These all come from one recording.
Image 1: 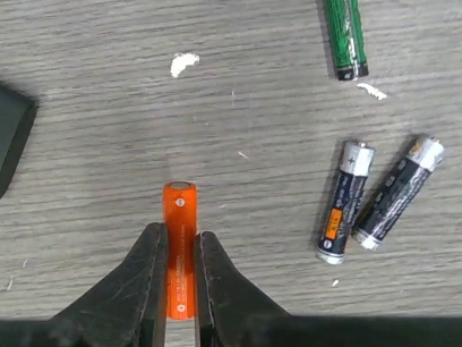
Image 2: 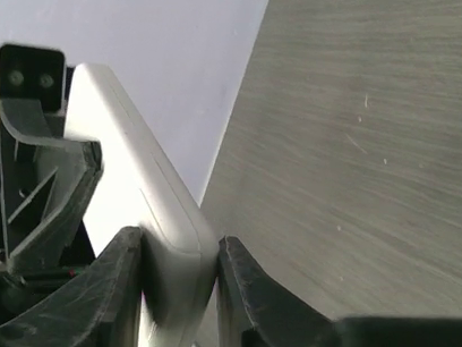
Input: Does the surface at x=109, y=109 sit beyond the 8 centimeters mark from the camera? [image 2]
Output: yes
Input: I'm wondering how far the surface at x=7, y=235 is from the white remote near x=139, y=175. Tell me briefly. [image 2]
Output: It's about 10.4 centimeters.
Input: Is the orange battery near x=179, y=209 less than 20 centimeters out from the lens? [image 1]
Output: yes
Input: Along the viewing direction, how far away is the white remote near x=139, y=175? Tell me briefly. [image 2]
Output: 14.8 centimeters from the camera.
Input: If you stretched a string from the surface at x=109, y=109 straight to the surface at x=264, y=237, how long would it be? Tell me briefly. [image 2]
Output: 39.0 centimeters
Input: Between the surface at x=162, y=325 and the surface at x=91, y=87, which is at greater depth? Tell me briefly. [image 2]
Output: The surface at x=91, y=87.
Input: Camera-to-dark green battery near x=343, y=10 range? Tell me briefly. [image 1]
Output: The dark green battery near x=343, y=10 sits about 15.5 centimeters away.
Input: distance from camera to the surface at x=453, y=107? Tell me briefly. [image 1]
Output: Estimated at 17.2 centimeters.
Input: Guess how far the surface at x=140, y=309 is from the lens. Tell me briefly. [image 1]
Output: It's about 8.3 centimeters away.
